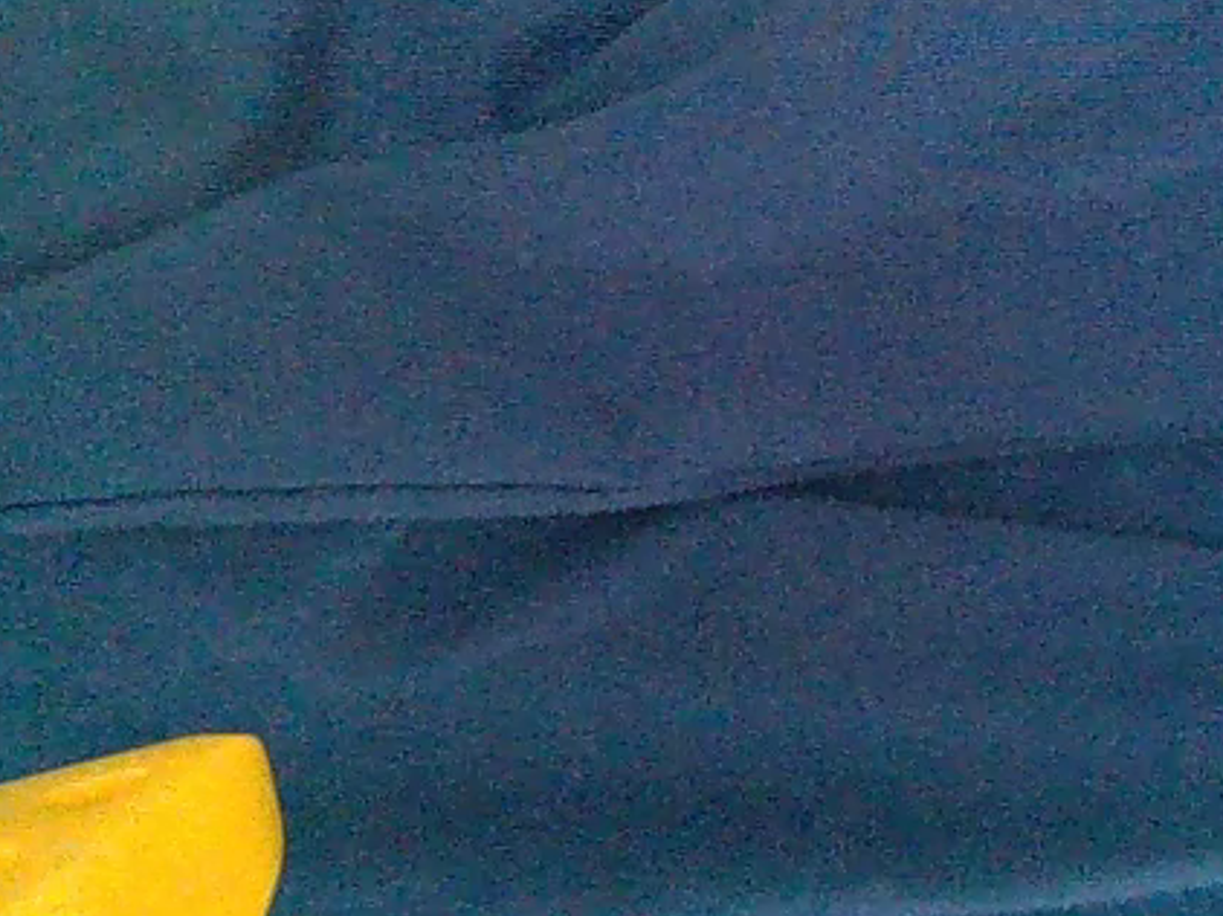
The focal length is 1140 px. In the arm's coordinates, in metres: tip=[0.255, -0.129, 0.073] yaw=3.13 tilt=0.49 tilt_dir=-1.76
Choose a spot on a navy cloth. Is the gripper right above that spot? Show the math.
Navy cloth: at (775, 424)
Where the gripper would land: (745, 618)
Gap right in the image ≈ 0.005 m
Gap up in the image ≈ 0.026 m
Image right, in the arm's axes = (cos(yaw), sin(yaw)) = (cos(3.13), sin(3.13)) = (-1.000, 0.012)
Image up, in the arm's axes = (-sin(yaw), cos(yaw)) = (-0.012, -1.000)
Move = gap right × image right + gap up × image up = 0.005 × (-1.000, 0.012) + 0.026 × (-0.012, -1.000) = (-0.005, -0.026) m
Goal = tip + move = (0.255, -0.129) + (-0.005, -0.026) = (0.250, -0.155) m
Distance to move = √((-0.005)² + (-0.026)²) = 0.026 m
Lined up (within 0.02 m)? 0.026 ≥ 0.02, so no
